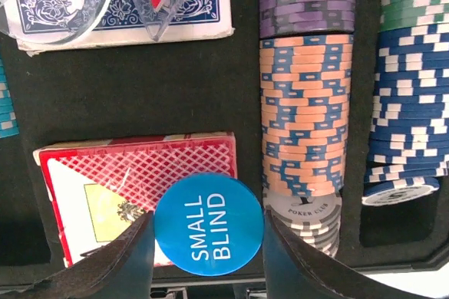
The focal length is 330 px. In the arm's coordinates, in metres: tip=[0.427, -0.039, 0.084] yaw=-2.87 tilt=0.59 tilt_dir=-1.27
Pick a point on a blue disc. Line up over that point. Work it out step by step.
Blue disc: at (209, 221)
Spot straight below the gripper: (209, 221)
Error right in the image: about -0.001 m
Error up in the image: about 0.001 m
Image right, in the arm's axes = (cos(yaw), sin(yaw)) = (cos(-2.87), sin(-2.87)) = (-0.963, -0.268)
Image up, in the arm's axes = (-sin(yaw), cos(yaw)) = (0.268, -0.963)
Move = error right * image right + error up * image up = -0.001 * (-0.963, -0.268) + 0.001 * (0.268, -0.963) = (0.001, -0.001) m
New position = tip + move = (0.427, -0.039) + (0.001, -0.001) = (0.428, -0.040) m
Length of the move = sqrt(0.001^2 + (-0.001)^2) = 0.001 m
Lined up before moving (within 0.02 m)? 0.001 < 0.02, so yes
